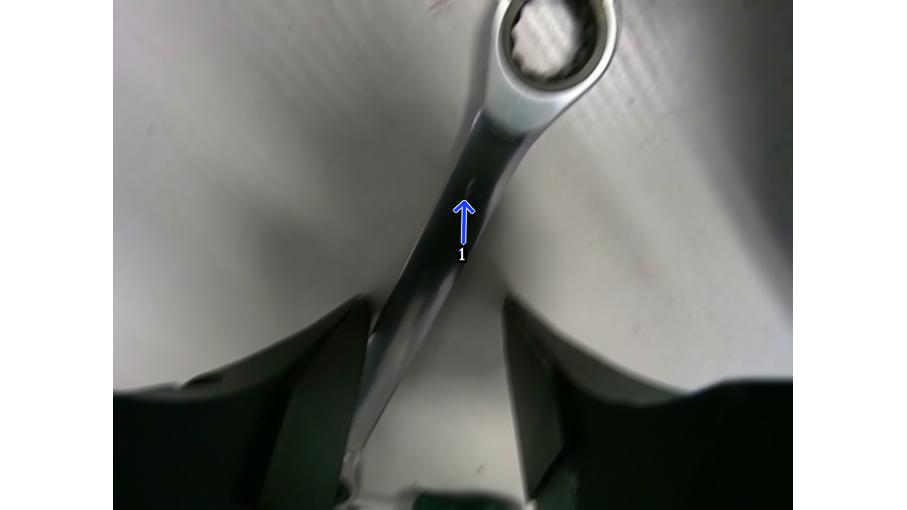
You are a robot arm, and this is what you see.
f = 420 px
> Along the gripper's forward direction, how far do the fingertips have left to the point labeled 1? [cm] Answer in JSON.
{"estimate_cm": 1.1}
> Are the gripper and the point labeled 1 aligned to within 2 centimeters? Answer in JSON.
{"estimate": false}
